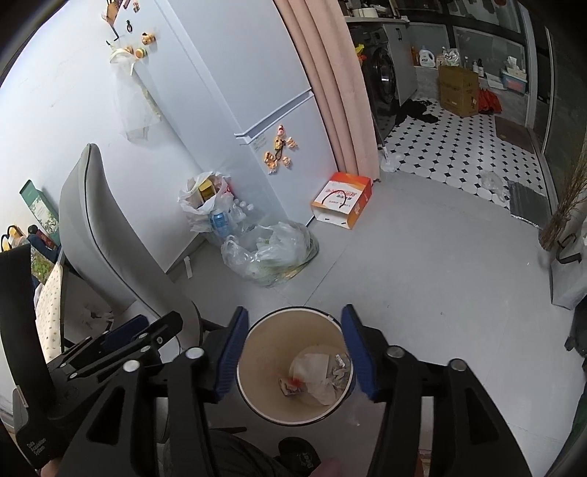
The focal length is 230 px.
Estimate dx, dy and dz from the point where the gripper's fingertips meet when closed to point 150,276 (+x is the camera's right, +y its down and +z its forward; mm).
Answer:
(-299, 14, 271)

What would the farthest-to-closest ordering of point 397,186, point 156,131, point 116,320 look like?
point 397,186 → point 156,131 → point 116,320

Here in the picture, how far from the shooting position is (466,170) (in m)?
0.982

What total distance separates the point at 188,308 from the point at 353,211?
2.590 ft

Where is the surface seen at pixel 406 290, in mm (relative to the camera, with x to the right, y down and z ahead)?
(432, 146, 775)

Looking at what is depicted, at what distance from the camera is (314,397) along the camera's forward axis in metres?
0.518

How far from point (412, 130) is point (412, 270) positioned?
4.018 ft

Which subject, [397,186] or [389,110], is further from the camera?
[389,110]

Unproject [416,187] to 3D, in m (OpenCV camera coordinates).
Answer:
(0.656, -0.342, 1.042)

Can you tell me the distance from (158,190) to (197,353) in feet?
3.983

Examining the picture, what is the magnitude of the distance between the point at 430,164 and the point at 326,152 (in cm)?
67.2

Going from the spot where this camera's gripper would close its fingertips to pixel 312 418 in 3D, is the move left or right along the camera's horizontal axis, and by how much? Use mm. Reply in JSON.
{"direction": "right", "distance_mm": 33}

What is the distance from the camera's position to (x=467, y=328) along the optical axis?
594 mm

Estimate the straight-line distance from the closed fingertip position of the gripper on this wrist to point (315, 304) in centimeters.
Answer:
77.8

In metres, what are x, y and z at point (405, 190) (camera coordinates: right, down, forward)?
(0.591, -0.322, 1.052)

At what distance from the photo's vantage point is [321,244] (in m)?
1.039

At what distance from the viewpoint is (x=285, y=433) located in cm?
61.2

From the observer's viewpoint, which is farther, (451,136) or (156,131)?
(451,136)

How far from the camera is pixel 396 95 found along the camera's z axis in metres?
1.330

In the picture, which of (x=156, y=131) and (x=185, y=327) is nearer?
(x=185, y=327)

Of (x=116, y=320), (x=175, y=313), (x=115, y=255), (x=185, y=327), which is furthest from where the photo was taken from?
(x=116, y=320)

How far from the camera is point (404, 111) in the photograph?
60.62 inches

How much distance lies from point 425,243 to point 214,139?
0.980 m

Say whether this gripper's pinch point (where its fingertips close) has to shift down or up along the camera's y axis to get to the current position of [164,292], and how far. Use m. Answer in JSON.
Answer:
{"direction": "down", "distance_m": 0.054}

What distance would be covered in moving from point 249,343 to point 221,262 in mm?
819

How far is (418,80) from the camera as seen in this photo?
61.92 inches

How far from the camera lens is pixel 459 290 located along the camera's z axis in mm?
684
